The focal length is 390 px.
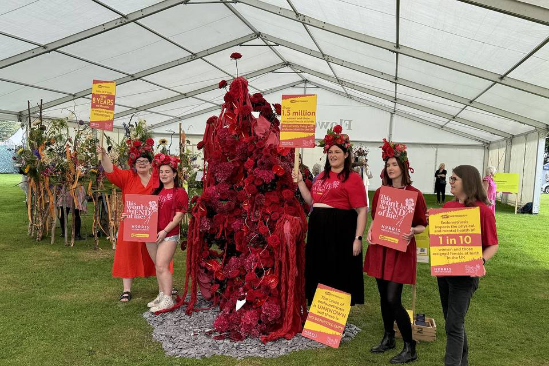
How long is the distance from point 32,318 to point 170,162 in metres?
1.82

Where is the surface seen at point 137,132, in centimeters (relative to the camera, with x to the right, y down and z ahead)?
(-204, -75, 583)

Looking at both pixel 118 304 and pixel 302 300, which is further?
pixel 118 304

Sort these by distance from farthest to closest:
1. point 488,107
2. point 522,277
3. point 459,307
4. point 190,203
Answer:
point 488,107 → point 522,277 → point 190,203 → point 459,307

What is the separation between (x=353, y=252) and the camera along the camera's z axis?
3.00 metres

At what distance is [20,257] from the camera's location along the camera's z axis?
555 centimetres

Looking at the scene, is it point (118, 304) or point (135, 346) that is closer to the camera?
point (135, 346)

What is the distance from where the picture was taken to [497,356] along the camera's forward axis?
9.94 ft

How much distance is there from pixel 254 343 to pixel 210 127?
198 centimetres

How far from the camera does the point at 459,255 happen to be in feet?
7.30

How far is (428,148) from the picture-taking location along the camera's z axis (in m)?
18.2

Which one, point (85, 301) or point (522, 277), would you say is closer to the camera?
point (85, 301)

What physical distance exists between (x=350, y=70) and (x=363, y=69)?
129 centimetres

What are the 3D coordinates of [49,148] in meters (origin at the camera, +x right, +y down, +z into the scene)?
(-3.74, -0.57, 6.52)

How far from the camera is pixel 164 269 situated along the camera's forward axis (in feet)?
11.8

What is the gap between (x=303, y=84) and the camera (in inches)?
717

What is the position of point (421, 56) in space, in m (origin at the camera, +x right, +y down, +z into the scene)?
(2.73, -2.36, 7.30)

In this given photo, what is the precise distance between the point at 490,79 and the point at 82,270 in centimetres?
725

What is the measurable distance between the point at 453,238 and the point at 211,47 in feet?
34.9

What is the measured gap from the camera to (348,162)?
308cm

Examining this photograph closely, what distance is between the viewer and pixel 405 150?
9.16 feet

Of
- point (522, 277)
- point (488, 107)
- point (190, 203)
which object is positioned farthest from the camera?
point (488, 107)

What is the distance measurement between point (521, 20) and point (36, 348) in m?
5.95
